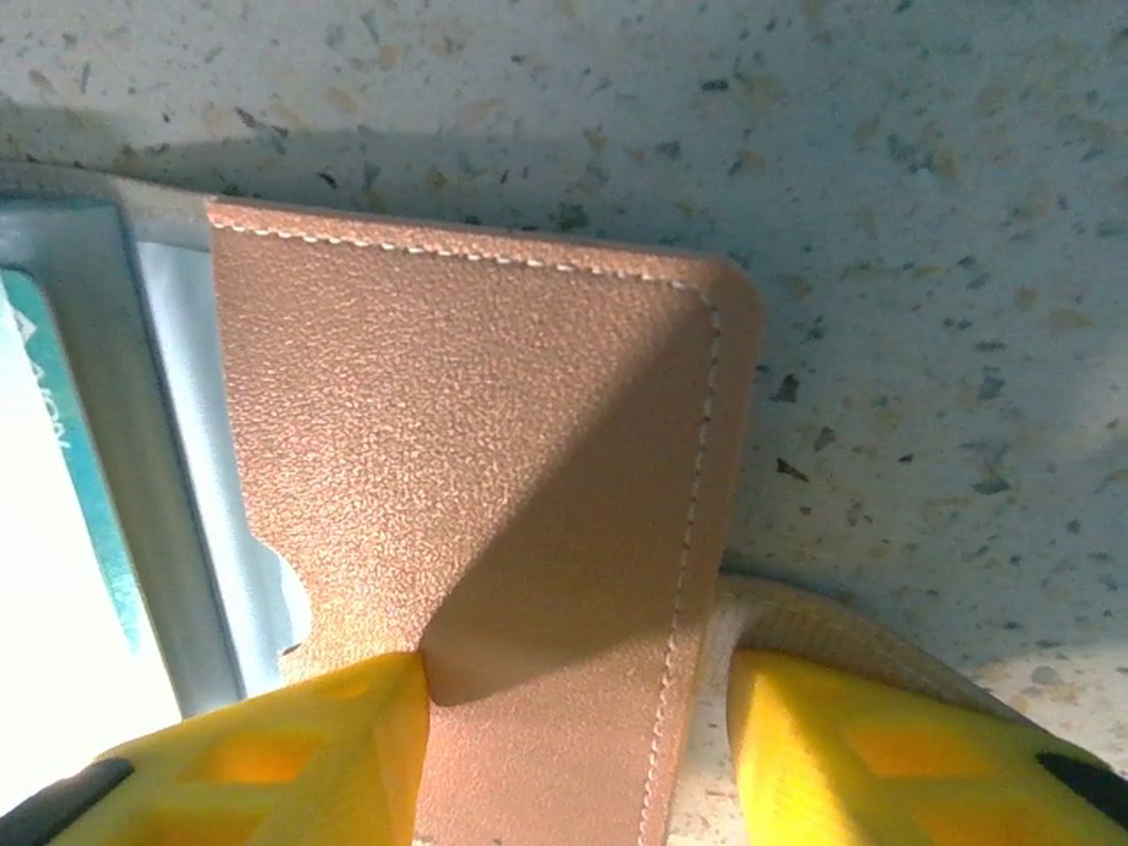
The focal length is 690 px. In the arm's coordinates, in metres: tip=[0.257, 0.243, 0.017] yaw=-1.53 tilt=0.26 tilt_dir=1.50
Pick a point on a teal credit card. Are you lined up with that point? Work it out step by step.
Teal credit card: at (29, 304)
Going straight down, the gripper lands at: (576, 686)
Gap right in the picture ≈ -0.062 m
Gap up in the picture ≈ 0.052 m
Picture right, in the arm's axes = (cos(yaw), sin(yaw)) = (cos(-1.53), sin(-1.53)) = (0.041, -0.999)
Picture up, in the arm's axes = (-sin(yaw), cos(yaw)) = (0.999, 0.041)
Move = gap right × picture right + gap up × picture up = -0.062 × (0.041, -0.999) + 0.052 × (0.999, 0.041) = (0.049, 0.064) m
Target = tip + move = (0.257, 0.243) + (0.049, 0.064) = (0.306, 0.307) m
Distance to move = √(0.049² + 0.064²) = 0.081 m
Lined up (within 0.02 m)? 0.081 ≥ 0.02, so no
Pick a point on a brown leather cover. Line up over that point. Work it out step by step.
Brown leather cover: at (487, 423)
Going straight down, the gripper lands at: (576, 686)
Gap right in the picture ≈ -0.009 m
Gap up in the picture ≈ 0.039 m
Picture right, in the arm's axes = (cos(yaw), sin(yaw)) = (cos(-1.53), sin(-1.53)) = (0.041, -0.999)
Picture up, in the arm's axes = (-sin(yaw), cos(yaw)) = (0.999, 0.041)
Move = gap right × picture right + gap up × picture up = -0.009 × (0.041, -0.999) + 0.039 × (0.999, 0.041) = (0.039, 0.011) m
Target = tip + move = (0.257, 0.243) + (0.039, 0.011) = (0.296, 0.254) m
Distance to move = √(0.039² + 0.011²) = 0.041 m
Already lined up (within 0.02 m)? 0.041 ≥ 0.02, so no
